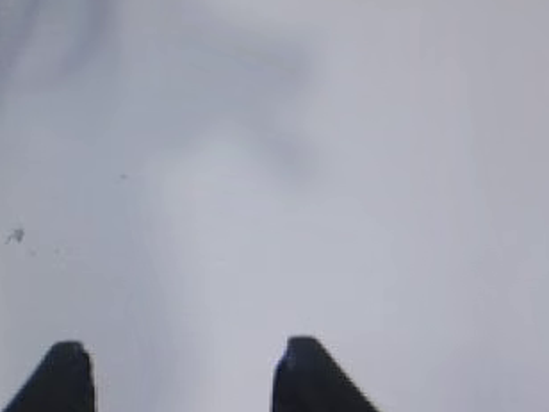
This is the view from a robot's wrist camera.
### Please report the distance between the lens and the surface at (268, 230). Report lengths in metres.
0.345 meters

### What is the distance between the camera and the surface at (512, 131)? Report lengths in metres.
0.350 meters

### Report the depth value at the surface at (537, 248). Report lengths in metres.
0.352 meters

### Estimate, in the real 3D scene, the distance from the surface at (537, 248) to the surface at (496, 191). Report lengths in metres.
0.027 meters

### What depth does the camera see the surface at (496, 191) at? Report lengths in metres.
0.350 meters

